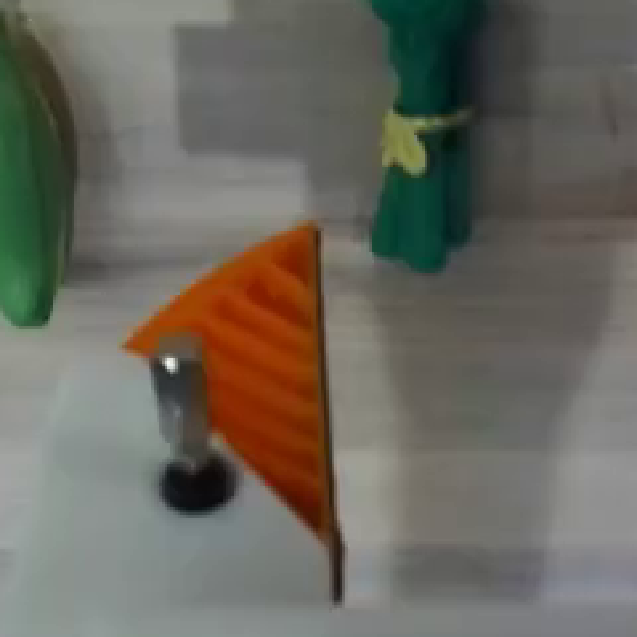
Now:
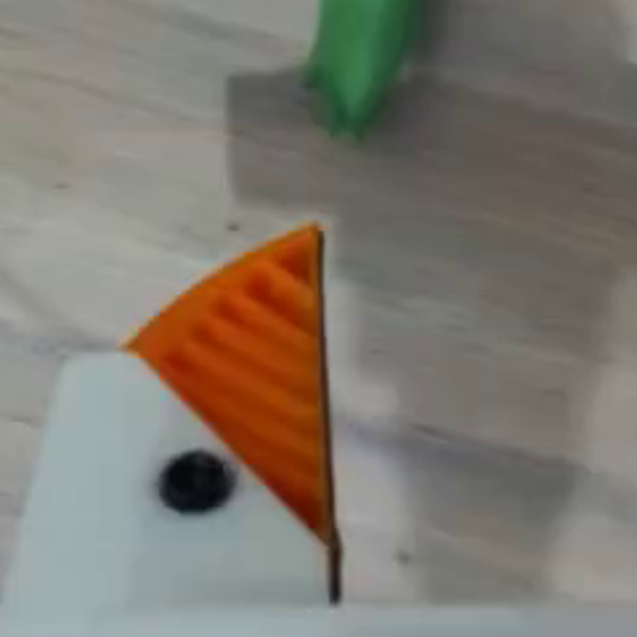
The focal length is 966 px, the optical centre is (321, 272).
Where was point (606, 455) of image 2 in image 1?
[442, 552]
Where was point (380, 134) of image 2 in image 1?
[79, 293]
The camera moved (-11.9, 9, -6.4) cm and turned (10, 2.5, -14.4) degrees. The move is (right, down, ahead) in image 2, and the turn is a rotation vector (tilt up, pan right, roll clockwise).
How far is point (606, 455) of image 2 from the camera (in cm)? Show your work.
Same point in image 1: (442, 552)
Lens distortion: small
Without the rotation = (442, 552) rotated by (-10, -2.5, 14.4) degrees = (306, 762)
Shift in y = 762 - 455 = 307 px
Pixels from centre = 762 - 272 = 490 px
Depth = (focal length * move down - pixels from centre * move ahead) / shift = (966 * 9 - 490 * (-6.4)) / 307 = (8694 - (-3136)) / 307 = 11830 / 307 = 38.5 cm
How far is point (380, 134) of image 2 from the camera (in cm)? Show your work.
Same point in image 1: (79, 293)
Lens distortion: small
Without the rotation = (79, 293) rotated by (-10, -2.5, 14.4) degrees = (11, 395)
Shift in x = 11 - 380 = -369 px
Pixels from centre = 11 - 321 = -310 px
Depth = (focal length * move right - pixels from centre * move ahead) / shift = (966 * (-11.9) - (-310) * (-6.4)) / (-369) = (-11495.4 - 1984) / (-369) = -13479.4 / (-369) = 36.5 cm
